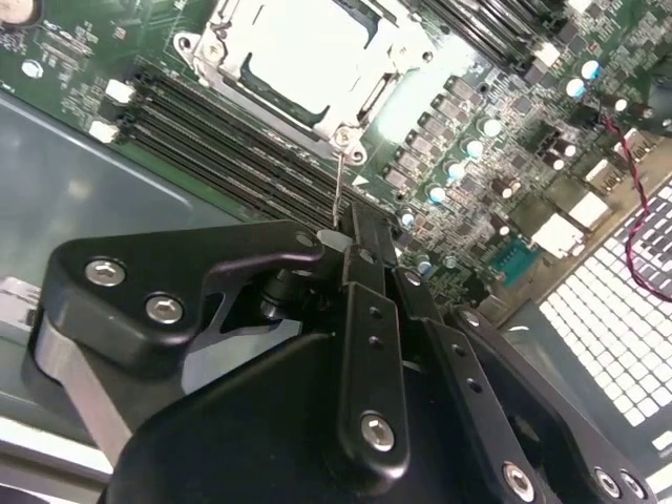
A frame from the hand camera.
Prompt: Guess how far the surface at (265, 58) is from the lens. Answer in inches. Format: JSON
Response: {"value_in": 7.2}

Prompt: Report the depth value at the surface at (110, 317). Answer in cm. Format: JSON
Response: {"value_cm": 6.5}

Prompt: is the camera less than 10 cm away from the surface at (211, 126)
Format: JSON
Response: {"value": false}

